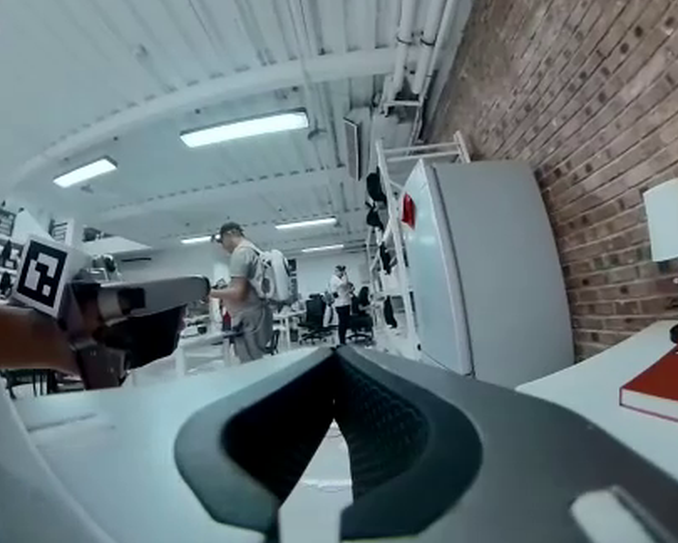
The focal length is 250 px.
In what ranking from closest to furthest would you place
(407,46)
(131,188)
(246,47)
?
(407,46) < (246,47) < (131,188)

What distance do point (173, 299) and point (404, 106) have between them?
2.33 m

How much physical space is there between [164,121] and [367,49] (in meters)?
2.09

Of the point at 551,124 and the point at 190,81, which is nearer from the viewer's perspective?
the point at 551,124

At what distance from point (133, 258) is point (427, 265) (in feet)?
18.95

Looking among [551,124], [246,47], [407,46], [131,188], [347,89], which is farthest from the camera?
[131,188]

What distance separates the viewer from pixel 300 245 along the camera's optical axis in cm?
445.3

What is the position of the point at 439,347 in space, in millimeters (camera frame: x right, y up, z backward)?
(425, -334, -1049)

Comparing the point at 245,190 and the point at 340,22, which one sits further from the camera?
the point at 245,190

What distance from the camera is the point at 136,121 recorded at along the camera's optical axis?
5.583 ft

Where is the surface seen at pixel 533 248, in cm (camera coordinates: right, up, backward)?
(79.0, 6.7, -88.9)

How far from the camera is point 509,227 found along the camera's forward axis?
35.47 inches

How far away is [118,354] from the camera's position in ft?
0.67

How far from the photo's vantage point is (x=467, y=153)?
1.54m

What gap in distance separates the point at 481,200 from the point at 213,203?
394.6cm

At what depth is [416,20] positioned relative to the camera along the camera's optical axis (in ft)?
3.63

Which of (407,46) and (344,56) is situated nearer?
(407,46)

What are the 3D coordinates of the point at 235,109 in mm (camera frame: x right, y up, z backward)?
(-1023, 1538, -2046)

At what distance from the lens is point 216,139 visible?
6.389 feet

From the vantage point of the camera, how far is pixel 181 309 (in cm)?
25.7

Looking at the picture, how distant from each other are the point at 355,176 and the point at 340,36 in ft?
5.93

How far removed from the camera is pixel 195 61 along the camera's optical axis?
1426mm

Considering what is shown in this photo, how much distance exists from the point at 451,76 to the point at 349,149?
1385 millimetres
